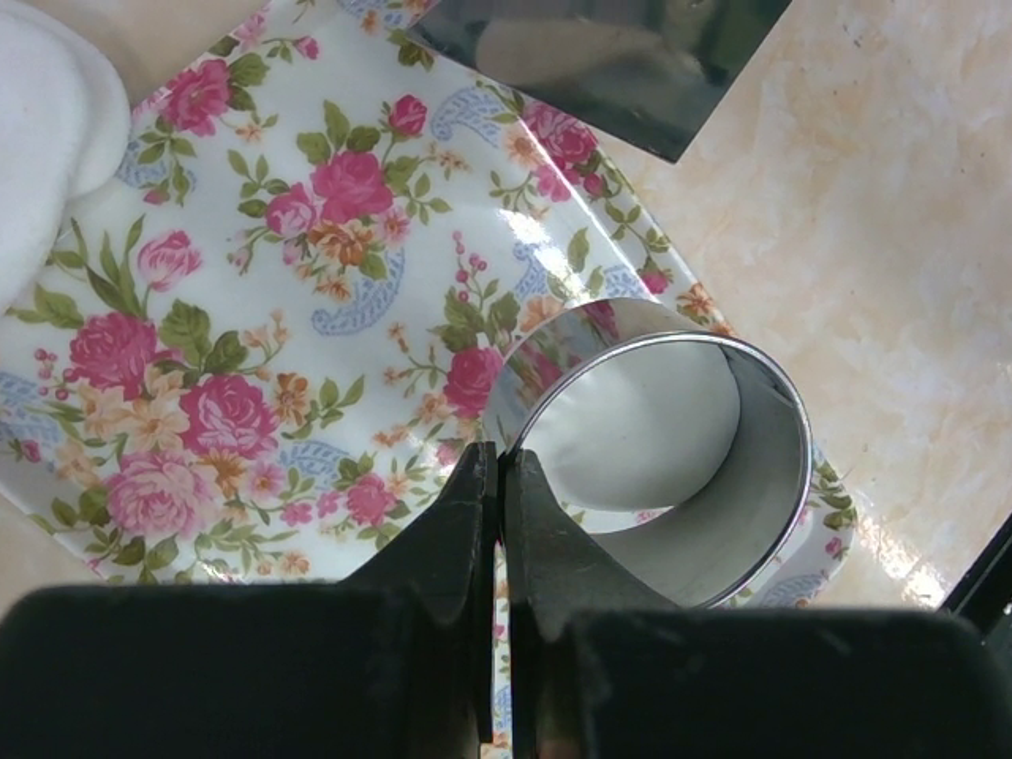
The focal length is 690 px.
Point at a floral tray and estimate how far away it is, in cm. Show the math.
Position in the image: (211, 404)
Endpoints: (25, 510), (566, 117)
Size in pixels = sqrt((566 - 25)^2 + (510 - 117)^2) = 669 px
Physical size ≈ 21.4 cm
Distance = focal length * physical size / size in pixels = 690 * 21.4 / 669 = 22.1 cm
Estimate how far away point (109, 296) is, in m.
0.213
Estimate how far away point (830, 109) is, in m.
0.277
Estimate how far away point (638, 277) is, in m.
0.261
